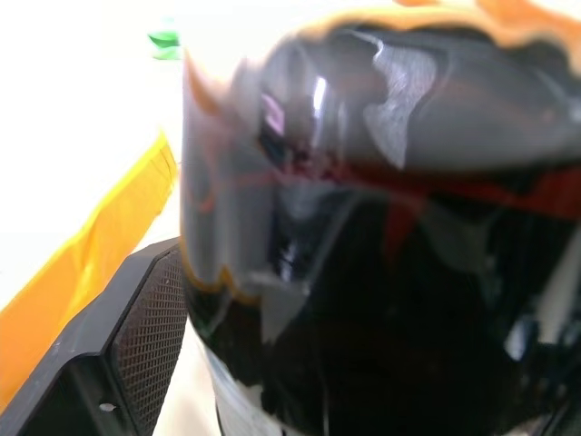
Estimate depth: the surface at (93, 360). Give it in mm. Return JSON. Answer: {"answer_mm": 57}
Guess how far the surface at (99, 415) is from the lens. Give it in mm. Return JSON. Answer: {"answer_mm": 61}
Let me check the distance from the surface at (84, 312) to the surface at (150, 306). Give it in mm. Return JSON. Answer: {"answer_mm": 12}
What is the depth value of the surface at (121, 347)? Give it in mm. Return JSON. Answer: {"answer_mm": 60}
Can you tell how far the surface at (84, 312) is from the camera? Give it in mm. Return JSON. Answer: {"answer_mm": 63}
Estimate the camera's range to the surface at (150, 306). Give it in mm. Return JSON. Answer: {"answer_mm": 70}
